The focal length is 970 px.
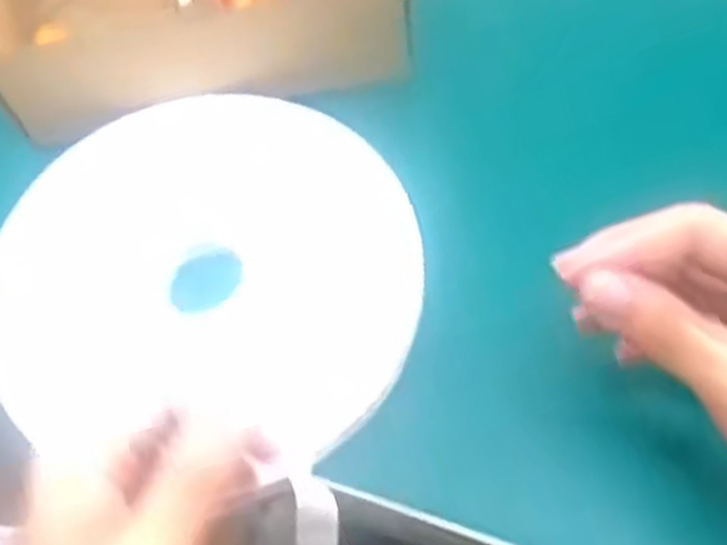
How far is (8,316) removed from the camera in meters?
0.41

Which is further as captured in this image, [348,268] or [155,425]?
[348,268]

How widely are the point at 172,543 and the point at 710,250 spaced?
189mm

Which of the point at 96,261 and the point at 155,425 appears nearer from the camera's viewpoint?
the point at 155,425

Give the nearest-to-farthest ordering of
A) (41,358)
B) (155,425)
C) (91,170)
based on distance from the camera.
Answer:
(155,425) < (41,358) < (91,170)

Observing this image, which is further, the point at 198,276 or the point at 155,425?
the point at 198,276

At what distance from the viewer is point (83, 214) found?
0.44m

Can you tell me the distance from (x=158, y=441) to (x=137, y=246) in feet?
0.49

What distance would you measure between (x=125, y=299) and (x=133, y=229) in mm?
35

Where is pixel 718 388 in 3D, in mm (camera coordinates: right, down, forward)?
(111, 36, 303)

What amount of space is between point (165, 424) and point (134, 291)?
0.419 ft

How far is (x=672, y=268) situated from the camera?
0.32 metres

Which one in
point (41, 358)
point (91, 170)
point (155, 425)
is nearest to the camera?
point (155, 425)

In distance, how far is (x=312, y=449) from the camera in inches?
14.87

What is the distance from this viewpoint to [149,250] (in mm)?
429

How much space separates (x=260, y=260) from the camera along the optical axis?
42.5cm

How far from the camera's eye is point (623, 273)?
0.32 metres

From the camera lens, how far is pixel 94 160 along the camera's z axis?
0.45 m

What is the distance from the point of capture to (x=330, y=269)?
418 millimetres

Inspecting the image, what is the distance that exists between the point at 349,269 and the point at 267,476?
0.10 m

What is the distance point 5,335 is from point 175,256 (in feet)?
0.25

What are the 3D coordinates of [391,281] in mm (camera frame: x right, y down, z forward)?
(12, 4, 409)

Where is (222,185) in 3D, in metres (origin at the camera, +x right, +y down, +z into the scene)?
(-0.064, -0.040, 0.445)
